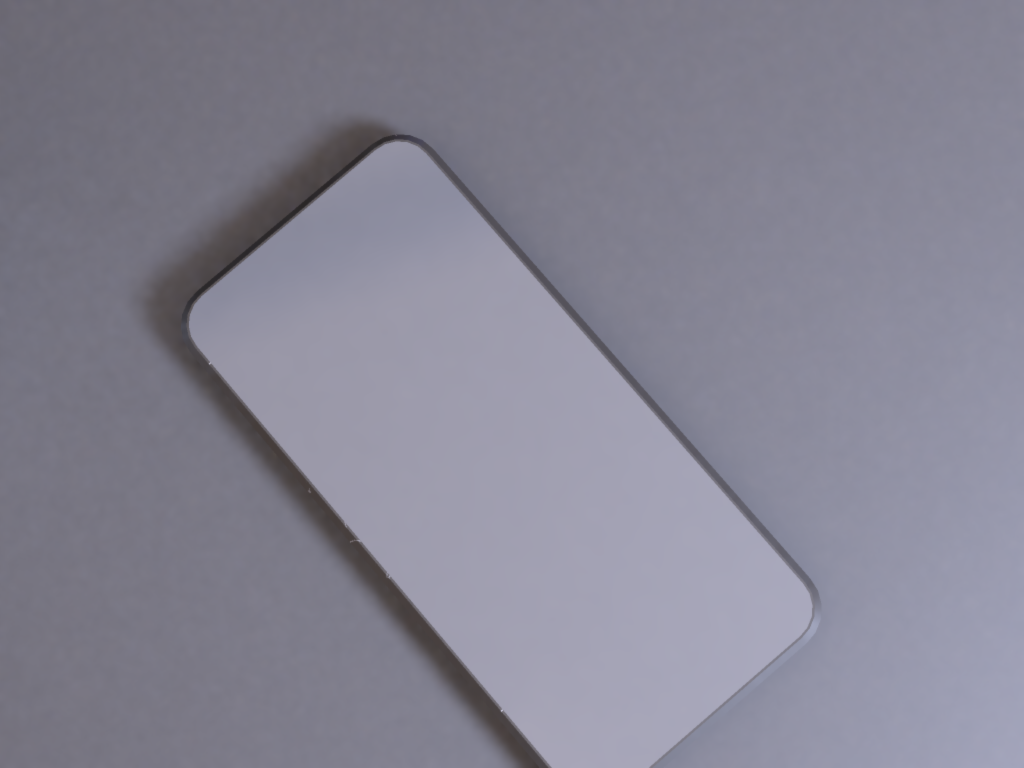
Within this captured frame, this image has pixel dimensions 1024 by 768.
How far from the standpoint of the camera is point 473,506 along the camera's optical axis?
0.47m

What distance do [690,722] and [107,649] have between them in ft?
0.41

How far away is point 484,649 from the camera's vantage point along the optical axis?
0.47 metres

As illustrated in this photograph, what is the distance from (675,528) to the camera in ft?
1.53

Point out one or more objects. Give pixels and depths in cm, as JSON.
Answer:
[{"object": "phone", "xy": [499, 466], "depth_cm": 47.1}]

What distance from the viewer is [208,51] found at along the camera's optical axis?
0.50 m

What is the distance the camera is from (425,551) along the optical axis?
0.47 metres

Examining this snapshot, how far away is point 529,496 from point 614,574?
0.02m

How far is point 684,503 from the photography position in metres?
0.47

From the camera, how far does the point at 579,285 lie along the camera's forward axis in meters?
0.48

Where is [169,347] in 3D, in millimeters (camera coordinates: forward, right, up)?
(487, -75, 8)

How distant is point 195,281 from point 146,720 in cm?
9.5

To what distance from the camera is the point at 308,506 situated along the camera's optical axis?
1.576ft

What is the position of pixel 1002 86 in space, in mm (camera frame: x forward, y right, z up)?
(486, 107, 65)

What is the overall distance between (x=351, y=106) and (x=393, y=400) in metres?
0.07
